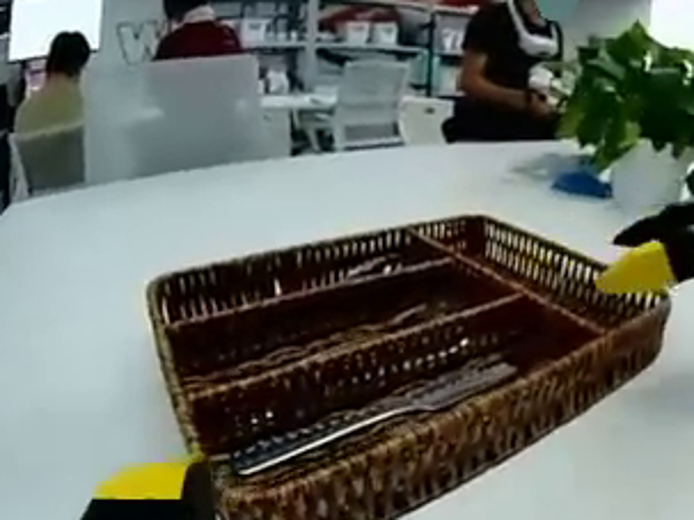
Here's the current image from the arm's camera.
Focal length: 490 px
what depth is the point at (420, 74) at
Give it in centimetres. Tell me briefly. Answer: From where the picture was taken, the point at (420, 74) is about 398.7 cm away.
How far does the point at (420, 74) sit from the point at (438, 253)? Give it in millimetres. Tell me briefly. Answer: The point at (438, 253) and the point at (420, 74) are 3940 mm apart.
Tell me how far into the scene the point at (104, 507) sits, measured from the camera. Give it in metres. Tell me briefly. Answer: From where the picture was taken, the point at (104, 507) is about 0.085 m away.
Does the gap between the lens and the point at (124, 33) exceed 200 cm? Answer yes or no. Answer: yes
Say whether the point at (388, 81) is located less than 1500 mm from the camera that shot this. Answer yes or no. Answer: no
